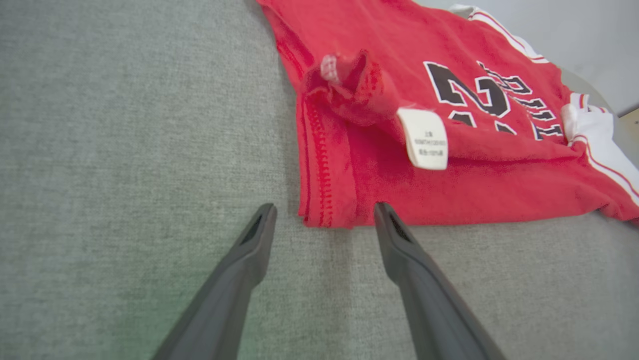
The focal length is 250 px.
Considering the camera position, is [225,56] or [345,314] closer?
[345,314]

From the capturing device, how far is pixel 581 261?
0.173 metres

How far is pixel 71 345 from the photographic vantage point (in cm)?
7.5

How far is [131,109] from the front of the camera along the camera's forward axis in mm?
108

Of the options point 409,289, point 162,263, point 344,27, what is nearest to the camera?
point 409,289

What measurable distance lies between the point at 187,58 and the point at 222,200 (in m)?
0.082

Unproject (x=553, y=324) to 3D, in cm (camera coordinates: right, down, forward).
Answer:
(14.9, 9.6, 14.4)

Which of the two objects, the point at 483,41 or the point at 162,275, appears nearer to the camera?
the point at 162,275

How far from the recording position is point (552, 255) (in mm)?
163

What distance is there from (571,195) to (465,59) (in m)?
0.139

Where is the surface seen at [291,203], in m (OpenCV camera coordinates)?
(-0.012, 0.015, 0.114)

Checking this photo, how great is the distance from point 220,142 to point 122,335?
3.16 inches

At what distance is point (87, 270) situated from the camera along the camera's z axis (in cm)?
8.3

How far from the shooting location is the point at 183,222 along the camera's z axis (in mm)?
98

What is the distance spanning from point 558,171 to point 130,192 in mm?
277

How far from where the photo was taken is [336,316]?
10.2 centimetres

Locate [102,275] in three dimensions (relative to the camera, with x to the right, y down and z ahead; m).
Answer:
(-0.076, 0.037, 0.084)

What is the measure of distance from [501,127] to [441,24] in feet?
0.364

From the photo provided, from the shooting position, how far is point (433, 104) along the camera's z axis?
0.169 m

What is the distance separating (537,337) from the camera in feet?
0.447

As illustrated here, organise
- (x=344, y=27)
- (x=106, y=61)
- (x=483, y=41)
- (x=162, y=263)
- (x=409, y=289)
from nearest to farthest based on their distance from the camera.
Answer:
1. (x=409, y=289)
2. (x=162, y=263)
3. (x=106, y=61)
4. (x=344, y=27)
5. (x=483, y=41)

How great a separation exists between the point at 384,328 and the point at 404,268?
52mm
